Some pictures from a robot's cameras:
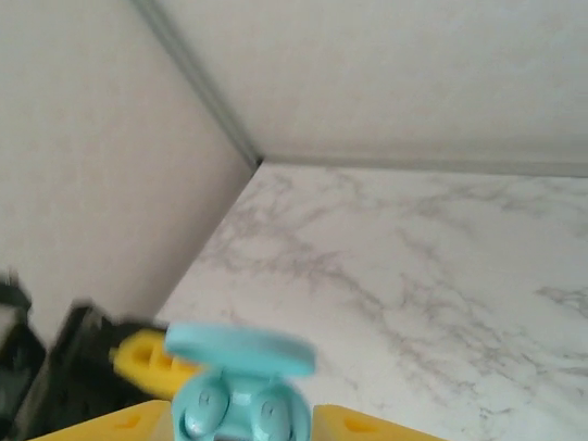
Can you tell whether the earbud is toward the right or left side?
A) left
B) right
A

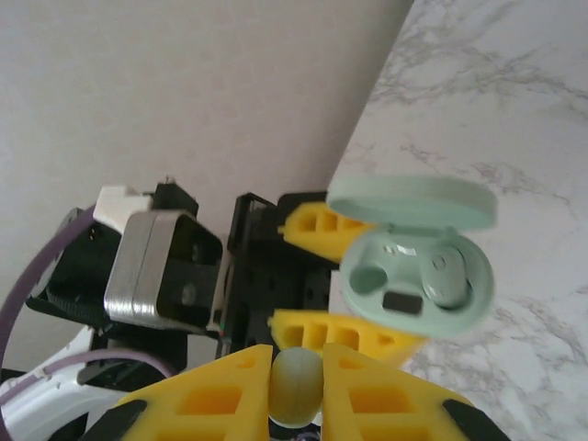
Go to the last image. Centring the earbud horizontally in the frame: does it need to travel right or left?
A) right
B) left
B

